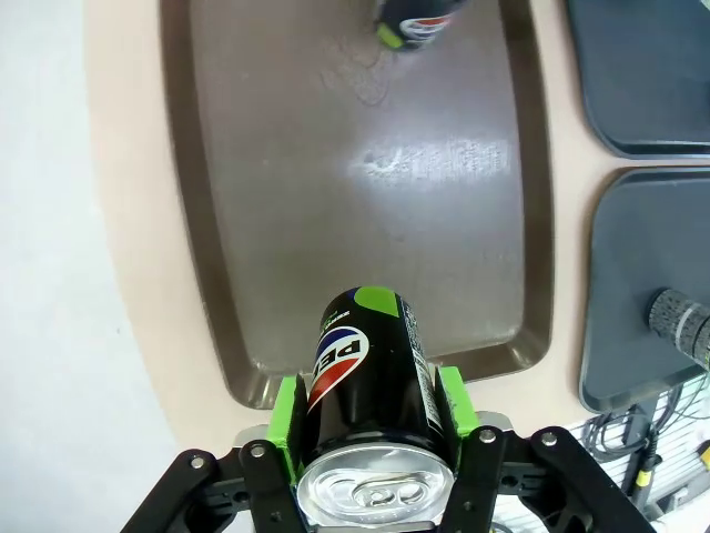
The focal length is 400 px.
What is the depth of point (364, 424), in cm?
11.5
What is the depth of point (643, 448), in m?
0.60
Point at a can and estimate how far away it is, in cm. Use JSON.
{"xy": [373, 450], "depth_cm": 10.7}
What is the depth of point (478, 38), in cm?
27.3
